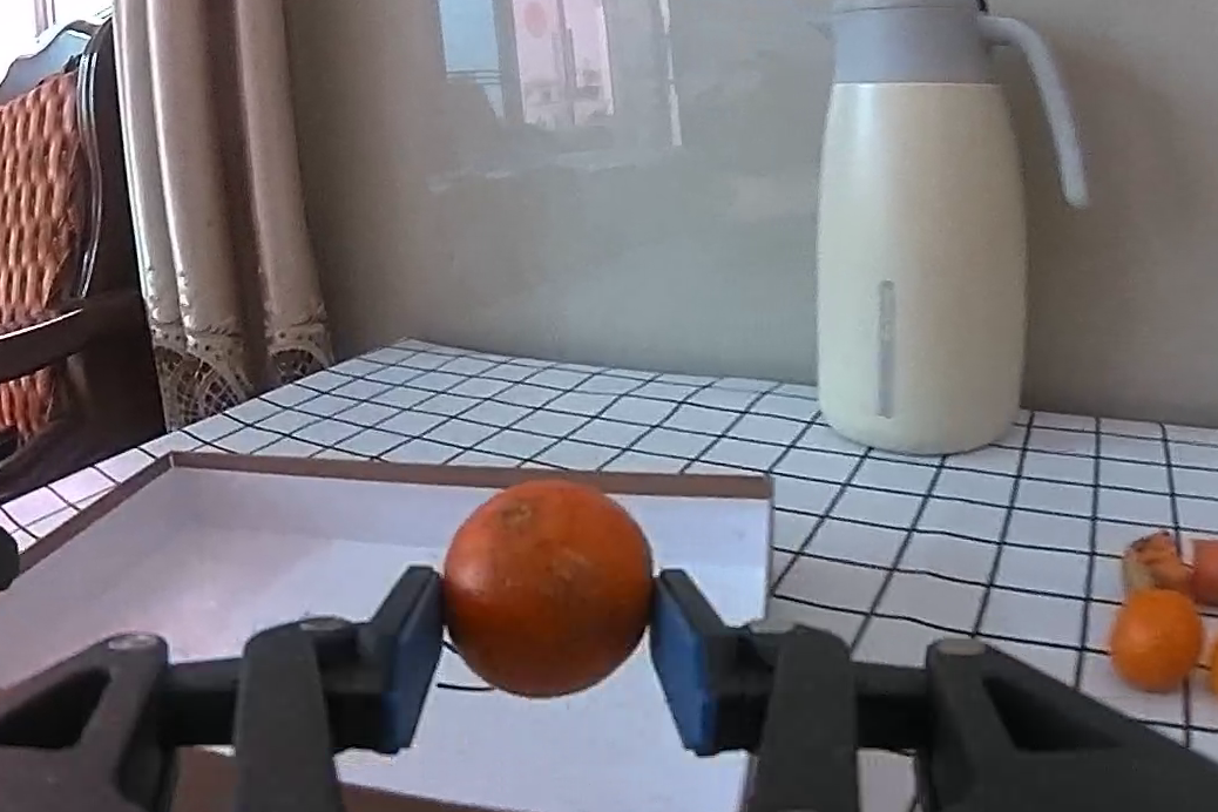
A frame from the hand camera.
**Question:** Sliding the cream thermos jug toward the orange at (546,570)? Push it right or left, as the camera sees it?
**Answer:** Left

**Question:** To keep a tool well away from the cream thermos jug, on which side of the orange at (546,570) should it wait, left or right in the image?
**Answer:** Left

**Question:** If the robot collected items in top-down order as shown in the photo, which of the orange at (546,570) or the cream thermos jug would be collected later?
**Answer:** The orange

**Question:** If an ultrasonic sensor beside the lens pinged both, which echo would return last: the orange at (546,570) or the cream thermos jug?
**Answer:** The cream thermos jug

